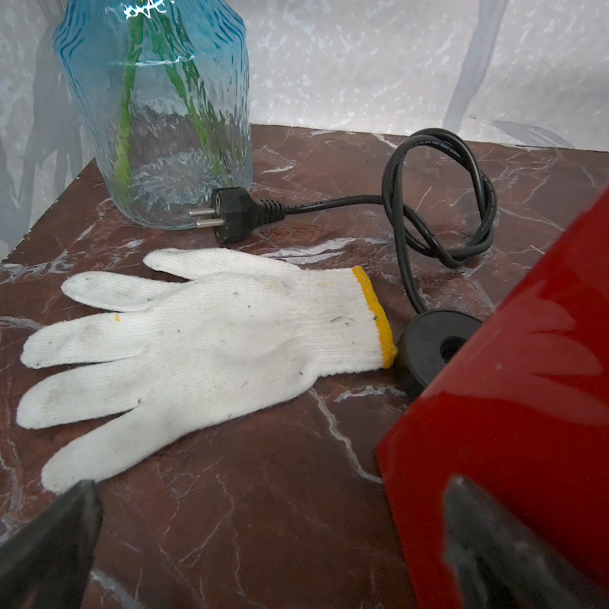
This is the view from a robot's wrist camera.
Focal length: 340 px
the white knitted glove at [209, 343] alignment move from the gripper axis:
Left 3.6 cm / down 2.1 cm.
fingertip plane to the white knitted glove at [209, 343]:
10.5 cm.
